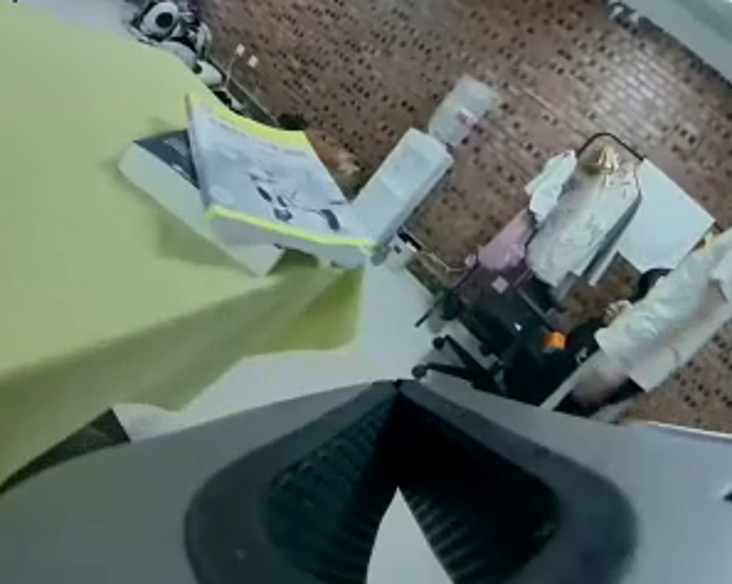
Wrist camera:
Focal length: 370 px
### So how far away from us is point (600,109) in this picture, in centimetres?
199.7 centimetres or so.

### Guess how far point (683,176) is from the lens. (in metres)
Close to 1.872 metres.

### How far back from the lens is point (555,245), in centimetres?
Roughly 185.3 centimetres from the viewpoint.

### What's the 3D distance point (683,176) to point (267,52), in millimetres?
Around 3525 millimetres.

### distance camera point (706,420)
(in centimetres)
That's 209.6 centimetres.

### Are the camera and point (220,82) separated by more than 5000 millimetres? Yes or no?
No.

